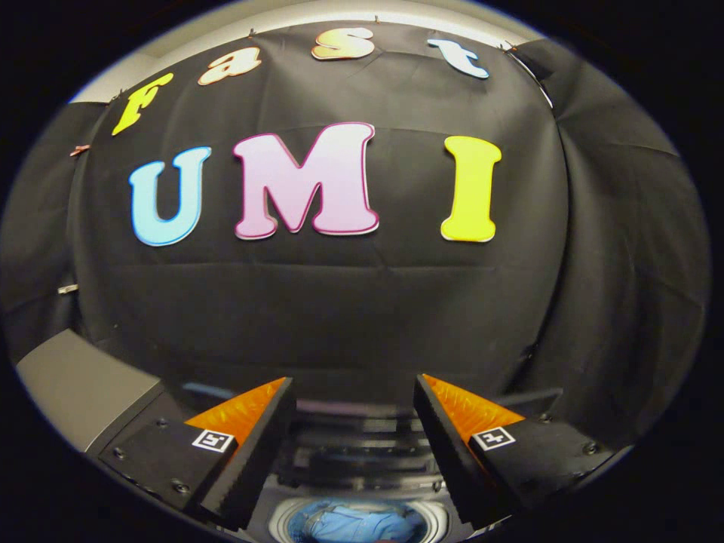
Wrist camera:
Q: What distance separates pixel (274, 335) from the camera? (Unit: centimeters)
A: 59.0
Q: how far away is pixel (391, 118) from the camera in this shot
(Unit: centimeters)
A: 46.9
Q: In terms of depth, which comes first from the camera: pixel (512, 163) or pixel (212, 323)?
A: pixel (512, 163)
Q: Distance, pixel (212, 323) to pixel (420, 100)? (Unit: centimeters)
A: 89.4
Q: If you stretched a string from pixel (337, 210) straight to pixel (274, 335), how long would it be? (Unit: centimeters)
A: 39.6
